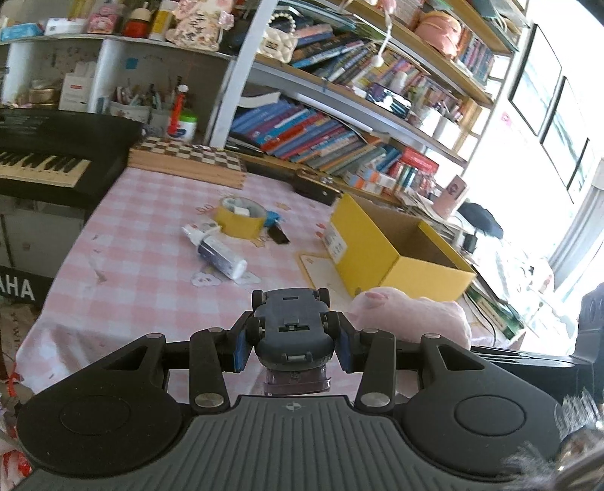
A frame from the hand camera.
Question: Relative to the black keyboard near <59, 157>, is steering to the left a move away from or toward it?
a. away from
b. toward
Answer: b

Question: To pass between the yellow tape roll and the pink plush toy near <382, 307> without going around either, which side of the yellow tape roll should the fingers skim past, left or right?
a. left
b. right
Answer: b

Question: Which direction, right or left, in the image should the pink plush toy be carried to place it onto the yellow tape roll?
a. left
b. right
Answer: a

